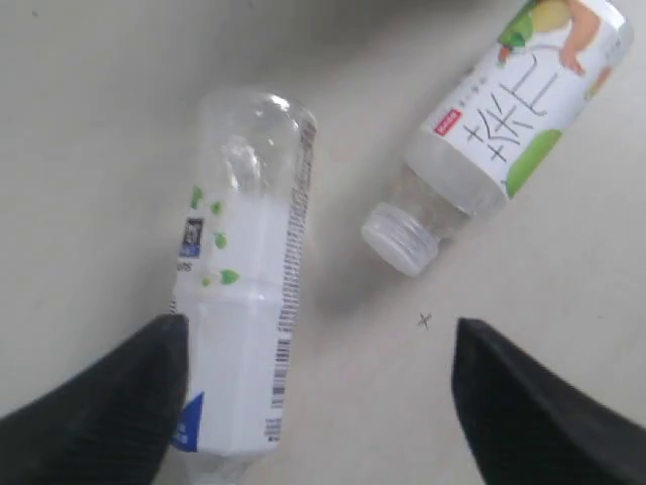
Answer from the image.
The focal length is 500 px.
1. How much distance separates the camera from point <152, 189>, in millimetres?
Roughly 302 mm.
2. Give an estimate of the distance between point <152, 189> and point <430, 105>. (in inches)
It's about 7.1 in.
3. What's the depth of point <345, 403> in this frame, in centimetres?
Approximately 28.2 cm.
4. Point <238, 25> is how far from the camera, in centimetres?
Its depth is about 32.5 cm.
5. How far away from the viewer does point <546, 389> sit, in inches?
Around 3.4 in.
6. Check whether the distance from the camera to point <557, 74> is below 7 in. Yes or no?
No.
